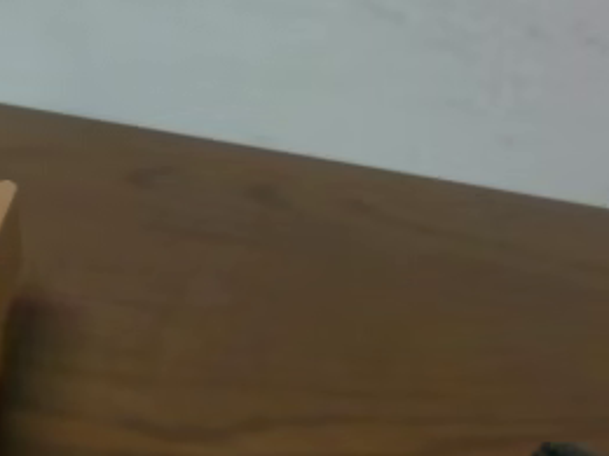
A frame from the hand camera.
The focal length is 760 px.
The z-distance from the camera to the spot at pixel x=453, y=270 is 21 inches.
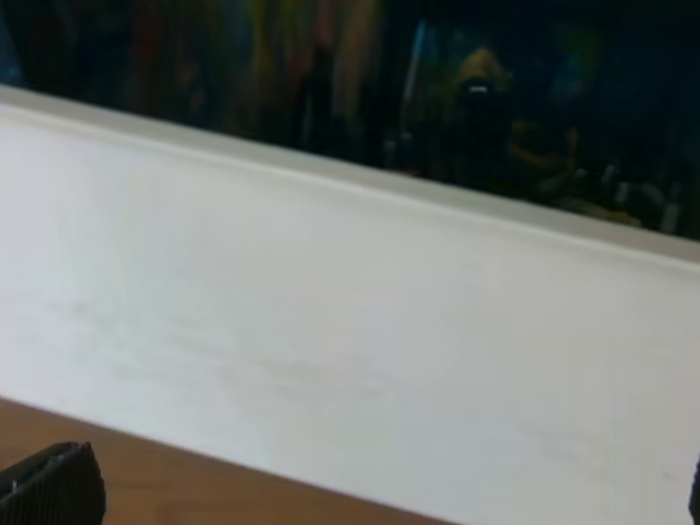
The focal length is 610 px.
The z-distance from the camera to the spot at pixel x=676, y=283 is 23 inches.
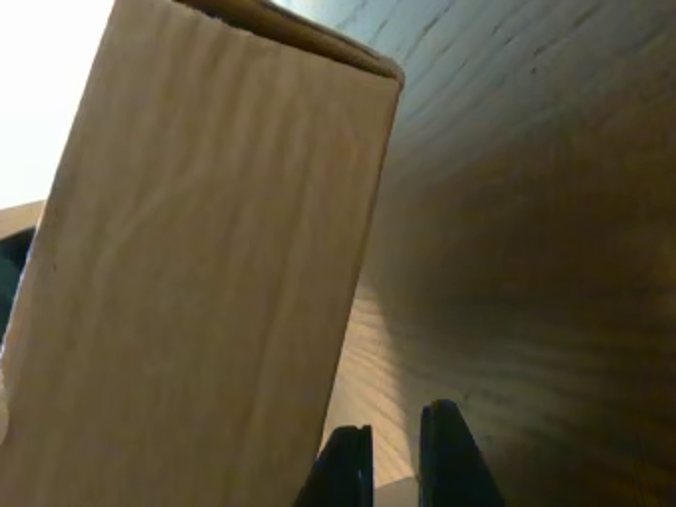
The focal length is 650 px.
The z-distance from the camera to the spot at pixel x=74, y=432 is 4 inches.
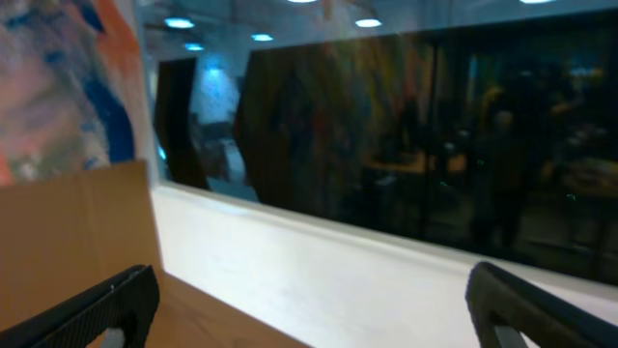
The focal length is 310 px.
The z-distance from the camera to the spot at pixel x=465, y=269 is 24 inches.
